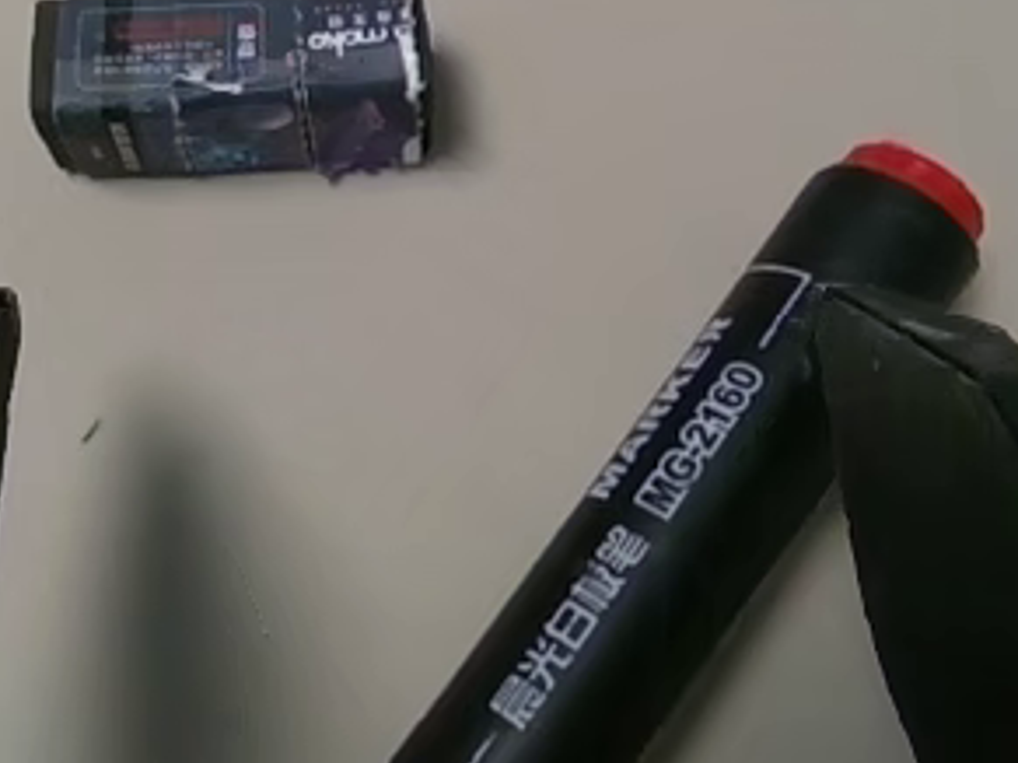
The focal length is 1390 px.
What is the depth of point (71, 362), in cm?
14.6
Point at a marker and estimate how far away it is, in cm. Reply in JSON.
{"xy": [715, 484], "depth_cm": 12.6}
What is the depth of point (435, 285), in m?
0.15
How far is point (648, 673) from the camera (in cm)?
12.2
